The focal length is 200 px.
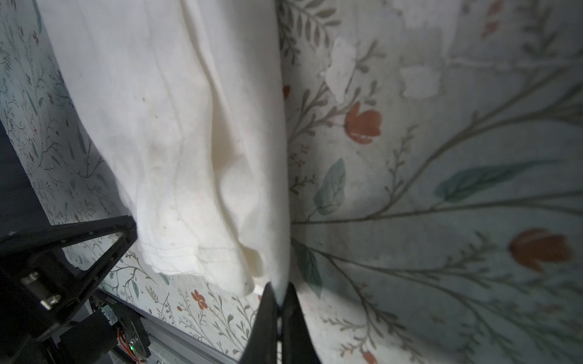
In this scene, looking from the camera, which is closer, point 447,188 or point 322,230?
point 447,188

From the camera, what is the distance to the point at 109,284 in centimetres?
32.8

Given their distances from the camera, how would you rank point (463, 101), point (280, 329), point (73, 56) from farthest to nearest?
point (73, 56), point (280, 329), point (463, 101)

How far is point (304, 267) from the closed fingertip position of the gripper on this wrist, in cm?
1.7

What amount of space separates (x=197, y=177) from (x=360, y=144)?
73mm

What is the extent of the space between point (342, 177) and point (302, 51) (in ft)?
0.148

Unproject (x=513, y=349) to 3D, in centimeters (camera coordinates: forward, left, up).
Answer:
(6.5, -7.4, -5.1)

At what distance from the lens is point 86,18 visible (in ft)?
0.384

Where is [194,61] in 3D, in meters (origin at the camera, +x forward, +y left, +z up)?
(0.083, 0.035, 0.044)

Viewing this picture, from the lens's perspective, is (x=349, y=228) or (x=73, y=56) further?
(x=73, y=56)

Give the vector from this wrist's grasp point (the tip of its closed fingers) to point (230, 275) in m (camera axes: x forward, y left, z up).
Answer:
(0.012, 0.026, 0.002)

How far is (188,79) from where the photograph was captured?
0.086 meters

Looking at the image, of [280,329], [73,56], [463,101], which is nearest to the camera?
[463,101]

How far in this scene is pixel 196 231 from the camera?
0.107 m

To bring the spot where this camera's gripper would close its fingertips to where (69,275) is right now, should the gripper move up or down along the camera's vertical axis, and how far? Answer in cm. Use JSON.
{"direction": "down", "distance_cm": 2.1}

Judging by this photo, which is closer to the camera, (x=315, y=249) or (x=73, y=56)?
(x=315, y=249)

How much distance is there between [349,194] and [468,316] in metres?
0.054

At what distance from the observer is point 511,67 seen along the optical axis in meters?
0.049

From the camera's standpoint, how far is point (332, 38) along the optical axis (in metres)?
0.067

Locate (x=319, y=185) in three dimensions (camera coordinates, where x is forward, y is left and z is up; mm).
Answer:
(84, -16, -3)

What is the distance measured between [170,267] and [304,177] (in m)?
0.112

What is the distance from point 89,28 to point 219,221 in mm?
132

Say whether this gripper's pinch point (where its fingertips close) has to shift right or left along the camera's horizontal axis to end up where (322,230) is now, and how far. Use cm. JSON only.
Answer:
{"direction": "right", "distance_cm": 1.9}

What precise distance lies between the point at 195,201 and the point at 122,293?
31.4cm

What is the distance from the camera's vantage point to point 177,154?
10.1 centimetres

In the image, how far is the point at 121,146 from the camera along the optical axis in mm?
136

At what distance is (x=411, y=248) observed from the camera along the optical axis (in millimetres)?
72
